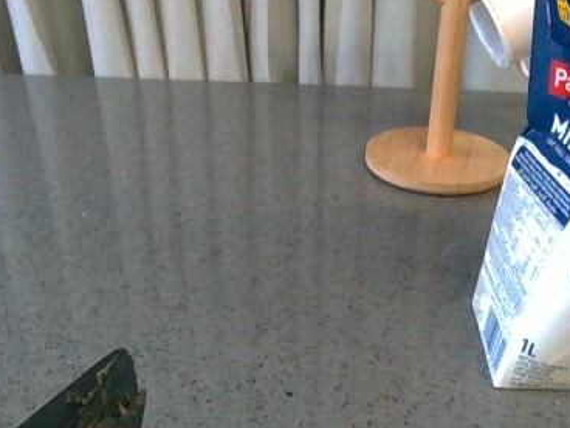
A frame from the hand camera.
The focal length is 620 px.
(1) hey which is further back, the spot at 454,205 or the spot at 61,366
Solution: spot at 454,205
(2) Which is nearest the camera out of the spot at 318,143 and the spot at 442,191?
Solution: spot at 442,191
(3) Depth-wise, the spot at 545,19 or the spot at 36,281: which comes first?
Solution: spot at 545,19
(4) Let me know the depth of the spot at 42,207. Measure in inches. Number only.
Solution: 18.4
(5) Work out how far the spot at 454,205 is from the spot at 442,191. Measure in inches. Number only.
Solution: 0.6
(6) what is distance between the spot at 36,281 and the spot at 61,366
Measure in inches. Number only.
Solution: 3.3
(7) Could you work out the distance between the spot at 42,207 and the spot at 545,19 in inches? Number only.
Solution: 14.4
